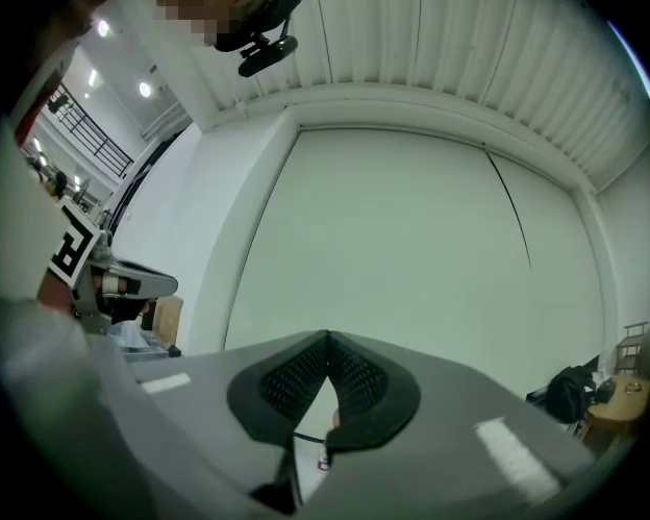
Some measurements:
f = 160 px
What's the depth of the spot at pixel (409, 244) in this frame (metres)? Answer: 0.704
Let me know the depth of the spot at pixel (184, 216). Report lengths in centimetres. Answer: 78.8
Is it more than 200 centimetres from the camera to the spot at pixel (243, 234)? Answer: No.
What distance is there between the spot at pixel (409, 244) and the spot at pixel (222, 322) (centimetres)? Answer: 102.7
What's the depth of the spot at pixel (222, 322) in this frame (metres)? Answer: 0.710
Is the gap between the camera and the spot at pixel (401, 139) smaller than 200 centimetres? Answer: Yes.
